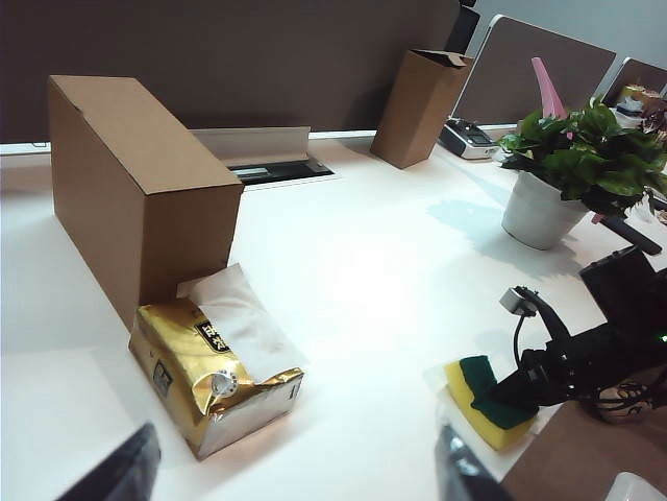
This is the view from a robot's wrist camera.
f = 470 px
Of the cardboard box at [147, 200] and the white plant pot, the lower depth value goes to the cardboard box.
In reality, the white plant pot is 12.9 centimetres wide.
The depth of the potted plant is 81.2 centimetres.
